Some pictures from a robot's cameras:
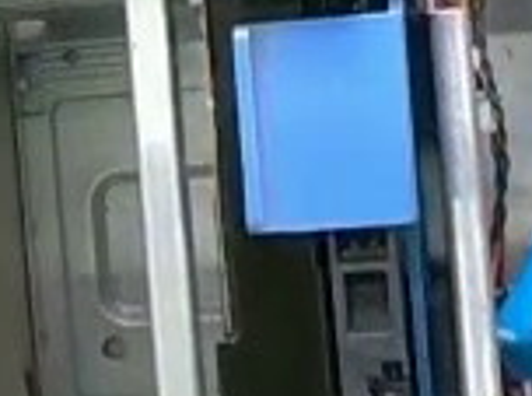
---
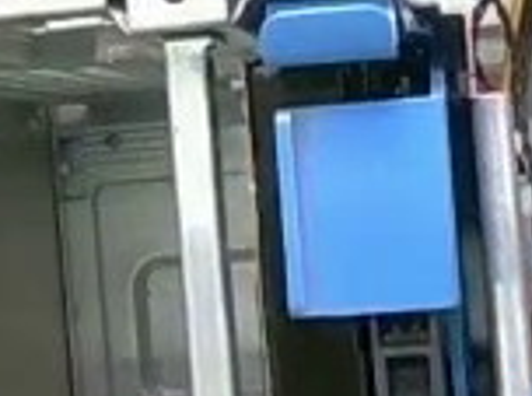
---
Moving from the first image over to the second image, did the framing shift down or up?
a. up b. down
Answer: a. up
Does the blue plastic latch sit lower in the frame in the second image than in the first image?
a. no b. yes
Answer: b. yes
